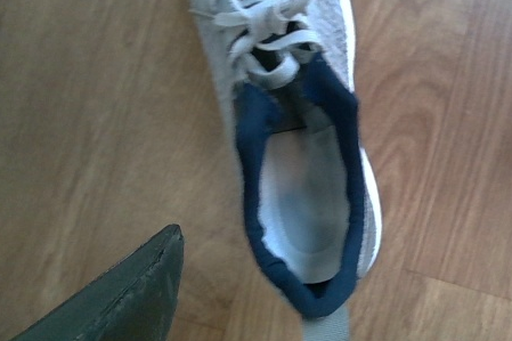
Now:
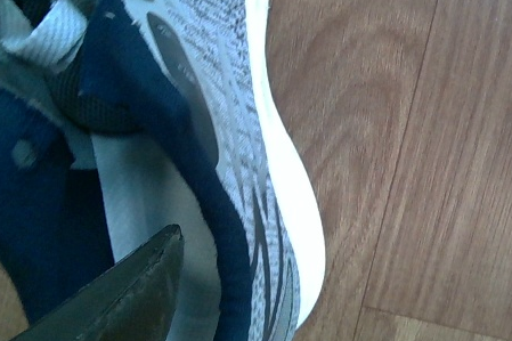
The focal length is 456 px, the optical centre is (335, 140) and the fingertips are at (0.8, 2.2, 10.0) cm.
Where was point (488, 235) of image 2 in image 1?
[491, 221]
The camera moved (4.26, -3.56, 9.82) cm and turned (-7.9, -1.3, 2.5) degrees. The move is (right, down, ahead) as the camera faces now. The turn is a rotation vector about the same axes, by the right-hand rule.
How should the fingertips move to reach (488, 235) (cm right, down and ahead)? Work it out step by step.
In image 1: (491, 221)
Lens distortion: small
With the camera's turn undone = (491, 221) rotated by (7.9, 1.3, -2.5) degrees = (502, 151)
Parallax in y = 151 - 235 = -84 px
Pixels from centre = 151 - 140 = 11 px
Depth = (focal length × move down - pixels from centre × move ahead) / parallax = (456 × (-3.56) - 11 × 9.82) / (-84) = (-1623.36 - 108.02) / (-84) = -1731.38 / (-84) = 20.6 cm
Right of the camera = (x - centre x) × depth / focal length = (488 - 335) × 20.6 / 456 = 6.9 cm
Down from the camera = (y - centre y) × depth / focal length = (235 - 140) × 20.6 / 456 = 4.3 cm
From the fingertips = (right, down, depth) - fingertips = (6.9, 4.3, 20.6) - (0.8, 2.2, 10.0) = (6.1, 2.1, 10.6) cm
Between the fingers? no
